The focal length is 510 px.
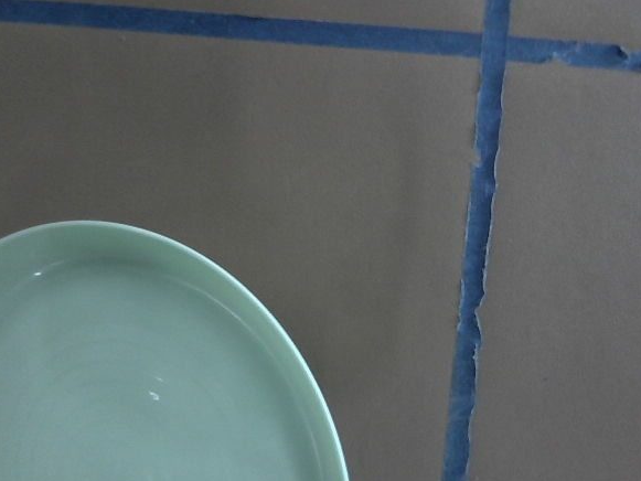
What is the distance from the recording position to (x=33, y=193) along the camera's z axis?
20.6 cm

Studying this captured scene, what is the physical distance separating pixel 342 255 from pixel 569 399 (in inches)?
4.02

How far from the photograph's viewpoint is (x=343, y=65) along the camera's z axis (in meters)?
0.205

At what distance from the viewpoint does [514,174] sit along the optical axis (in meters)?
0.200

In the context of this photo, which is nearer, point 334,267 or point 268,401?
point 268,401

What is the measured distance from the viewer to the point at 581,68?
20.2 cm

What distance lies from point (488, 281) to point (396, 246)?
0.123ft

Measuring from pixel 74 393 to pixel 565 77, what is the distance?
22.0 centimetres

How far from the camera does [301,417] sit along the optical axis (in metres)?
0.176

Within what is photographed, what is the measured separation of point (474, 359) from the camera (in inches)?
7.74

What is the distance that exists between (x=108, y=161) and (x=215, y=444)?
0.384 feet

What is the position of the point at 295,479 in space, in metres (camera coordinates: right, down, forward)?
(-0.009, 0.080, 0.171)

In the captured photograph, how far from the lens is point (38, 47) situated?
0.685 ft

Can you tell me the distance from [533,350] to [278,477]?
106mm

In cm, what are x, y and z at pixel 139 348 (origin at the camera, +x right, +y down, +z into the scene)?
(-6.4, 3.8, 18.1)

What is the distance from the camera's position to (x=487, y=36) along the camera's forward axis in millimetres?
203

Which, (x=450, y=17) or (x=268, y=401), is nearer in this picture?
(x=268, y=401)

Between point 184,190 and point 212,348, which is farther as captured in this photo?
point 184,190

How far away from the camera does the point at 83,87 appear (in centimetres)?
20.7

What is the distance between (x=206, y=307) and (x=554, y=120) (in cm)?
15.0

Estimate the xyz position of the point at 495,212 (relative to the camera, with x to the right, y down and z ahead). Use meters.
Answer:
(0.068, -0.011, 0.200)
